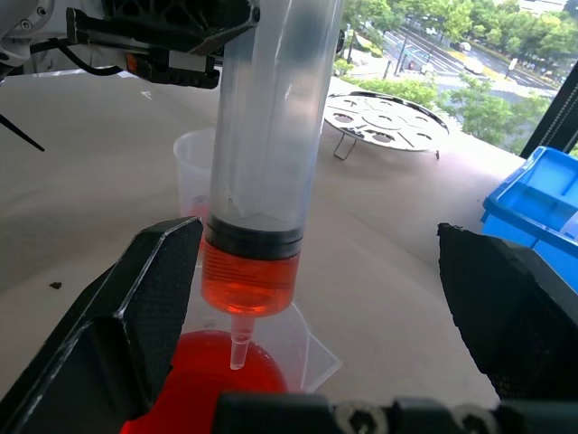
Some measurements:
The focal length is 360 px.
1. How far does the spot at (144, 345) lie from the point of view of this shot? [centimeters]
6.5
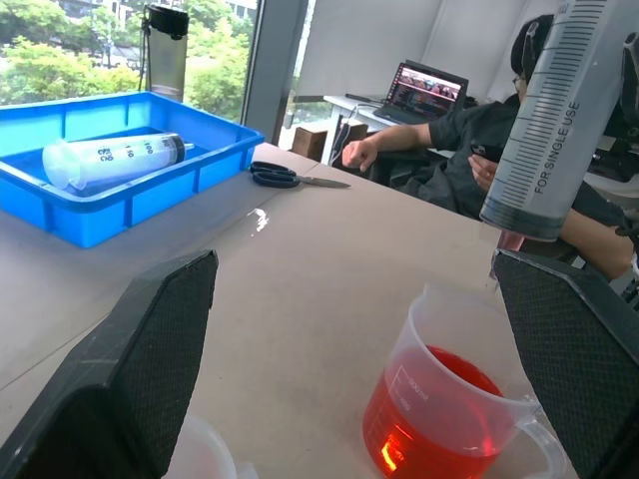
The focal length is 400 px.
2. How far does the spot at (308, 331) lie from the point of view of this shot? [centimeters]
35.3
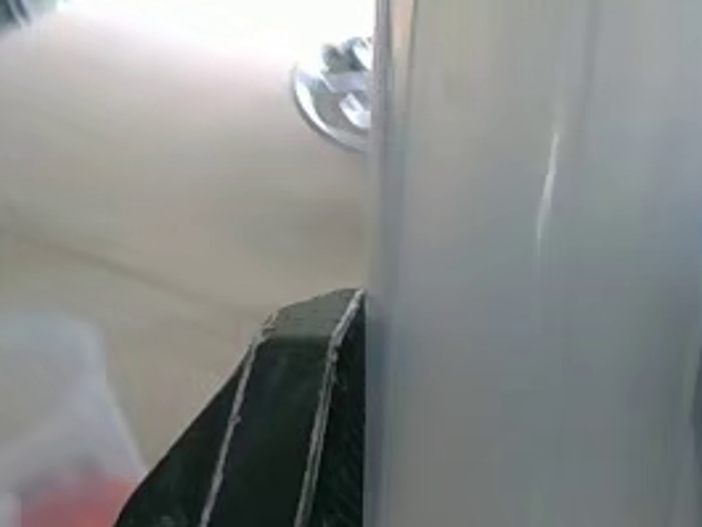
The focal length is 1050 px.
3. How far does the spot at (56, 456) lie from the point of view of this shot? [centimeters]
31.2
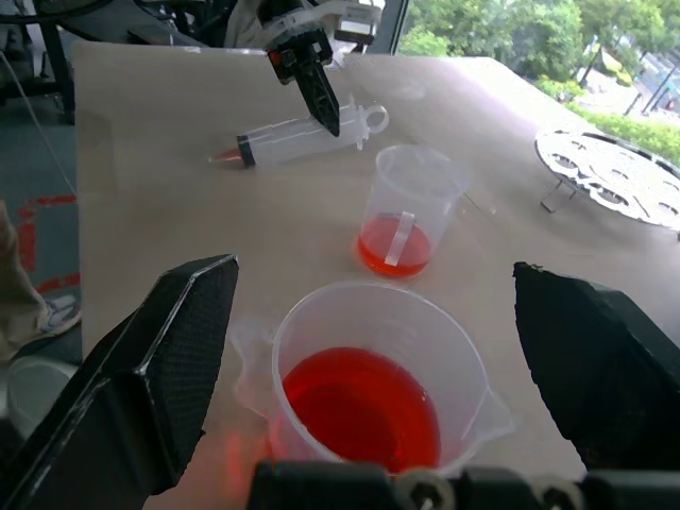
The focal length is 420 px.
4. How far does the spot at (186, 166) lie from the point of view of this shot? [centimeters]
39.9
